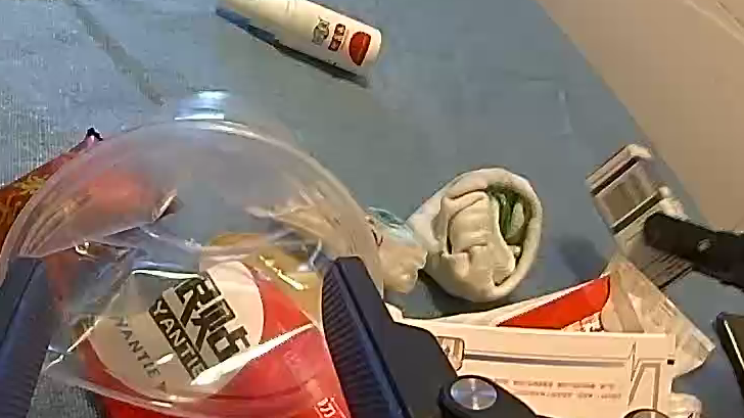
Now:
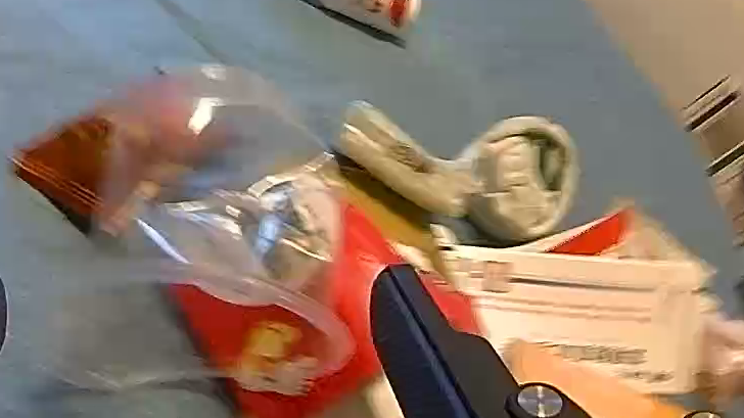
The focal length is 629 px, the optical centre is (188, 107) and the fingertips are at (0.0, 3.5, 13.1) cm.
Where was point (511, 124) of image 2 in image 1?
[473, 177]
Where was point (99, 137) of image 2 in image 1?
[21, 211]
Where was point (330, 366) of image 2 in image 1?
out of view
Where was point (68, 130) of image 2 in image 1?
out of view
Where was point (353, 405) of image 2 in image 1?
out of view
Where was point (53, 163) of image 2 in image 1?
out of view
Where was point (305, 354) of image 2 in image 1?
out of view
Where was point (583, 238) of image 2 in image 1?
[544, 310]
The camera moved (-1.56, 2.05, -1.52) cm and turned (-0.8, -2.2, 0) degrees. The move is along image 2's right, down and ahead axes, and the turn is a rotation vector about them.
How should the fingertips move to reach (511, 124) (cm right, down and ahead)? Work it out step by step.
In image 1: (473, 177)
Lens distortion: too large to triangulate
Depth by eye ~ 27.1 cm
Right of the camera ~ 15.4 cm
Down from the camera ~ 0.8 cm
Offset = (right, down, depth) - fingertips = (15.4, 0.8, 27.1) - (0.0, 3.5, 13.1) = (15.4, -2.7, 14.0) cm
Between the fingers? no
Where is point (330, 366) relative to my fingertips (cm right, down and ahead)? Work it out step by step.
In image 1: out of view, so can't triangulate
Depth by eye ~ 15.3 cm
Right of the camera ~ 3.8 cm
Down from the camera ~ 6.8 cm
Offset = (right, down, depth) - fingertips = (3.8, 6.8, 15.3) - (0.0, 3.5, 13.1) = (3.8, 3.3, 2.2) cm
Between the fingers? no
